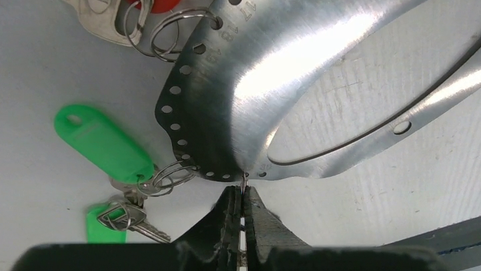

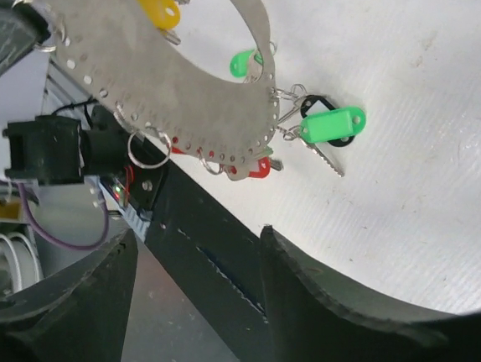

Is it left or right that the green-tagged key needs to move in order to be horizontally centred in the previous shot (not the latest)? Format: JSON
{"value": "right"}
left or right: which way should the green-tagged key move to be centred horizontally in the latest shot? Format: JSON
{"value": "left"}
